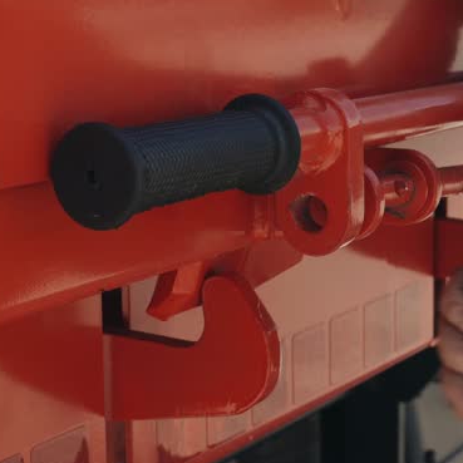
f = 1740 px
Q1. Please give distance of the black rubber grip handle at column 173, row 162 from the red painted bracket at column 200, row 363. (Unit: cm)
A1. ~17.6 cm

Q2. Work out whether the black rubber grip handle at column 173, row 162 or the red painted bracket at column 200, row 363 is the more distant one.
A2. the red painted bracket

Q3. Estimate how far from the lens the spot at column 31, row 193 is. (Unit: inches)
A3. ~30.4 in

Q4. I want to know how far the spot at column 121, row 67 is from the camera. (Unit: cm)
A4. ~79.7 cm

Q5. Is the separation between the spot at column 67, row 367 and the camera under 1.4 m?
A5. yep

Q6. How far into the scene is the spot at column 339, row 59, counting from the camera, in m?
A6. ~0.937 m

